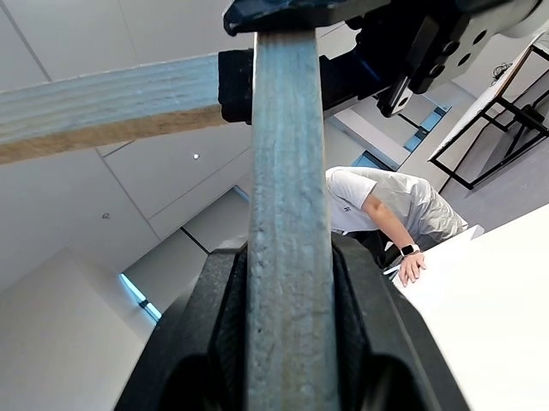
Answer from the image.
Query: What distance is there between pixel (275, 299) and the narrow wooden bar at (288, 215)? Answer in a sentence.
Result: It comes to 23mm.
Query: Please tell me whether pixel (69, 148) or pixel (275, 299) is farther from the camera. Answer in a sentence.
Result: The farther one is pixel (69, 148).
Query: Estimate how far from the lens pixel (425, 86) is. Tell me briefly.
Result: Depth: 138mm.
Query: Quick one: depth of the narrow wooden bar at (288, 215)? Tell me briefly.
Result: Approximately 75mm.
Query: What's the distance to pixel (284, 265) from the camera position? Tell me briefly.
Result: Roughly 69mm from the viewpoint.
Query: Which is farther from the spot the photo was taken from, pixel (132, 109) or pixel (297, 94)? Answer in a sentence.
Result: Pixel (132, 109) is the more distant one.
